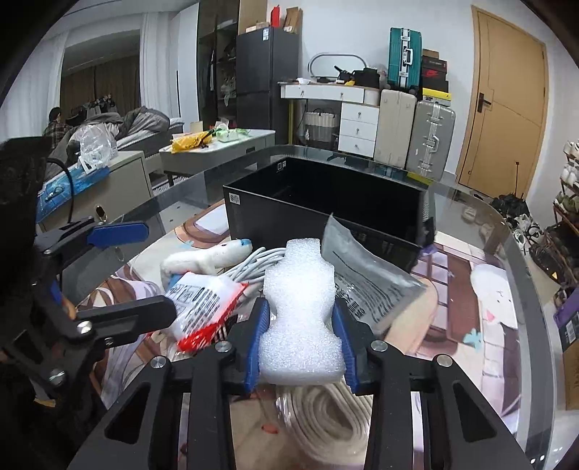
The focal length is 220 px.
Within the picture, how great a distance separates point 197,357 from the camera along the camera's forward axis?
0.228 feet

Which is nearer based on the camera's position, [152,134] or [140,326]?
[140,326]

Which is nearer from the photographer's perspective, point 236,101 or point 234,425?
point 234,425

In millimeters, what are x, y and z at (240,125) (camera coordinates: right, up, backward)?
(-706, 1474, -2264)

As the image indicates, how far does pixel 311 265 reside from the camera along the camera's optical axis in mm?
128

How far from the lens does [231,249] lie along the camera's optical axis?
0.194m

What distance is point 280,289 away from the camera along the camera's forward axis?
117 mm

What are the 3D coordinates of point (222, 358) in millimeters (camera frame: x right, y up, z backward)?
(-29, -39, -70)

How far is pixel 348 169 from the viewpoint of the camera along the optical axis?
247 mm

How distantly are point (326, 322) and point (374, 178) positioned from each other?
0.629 ft

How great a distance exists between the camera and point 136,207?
32.6cm

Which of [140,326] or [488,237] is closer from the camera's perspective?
[140,326]

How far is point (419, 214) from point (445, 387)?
157 millimetres

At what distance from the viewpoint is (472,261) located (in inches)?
9.41

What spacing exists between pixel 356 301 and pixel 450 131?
190.0 cm

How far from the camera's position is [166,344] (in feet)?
0.473

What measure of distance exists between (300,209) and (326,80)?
216.4 cm

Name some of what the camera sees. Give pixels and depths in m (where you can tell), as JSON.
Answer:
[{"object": "person", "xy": [54, 119]}, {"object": "glass table", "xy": [499, 231]}, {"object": "black box", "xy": [290, 221], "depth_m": 0.181}, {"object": "beige rope coil", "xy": [326, 412]}, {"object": "grey foil pouch", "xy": [369, 278], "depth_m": 0.140}]
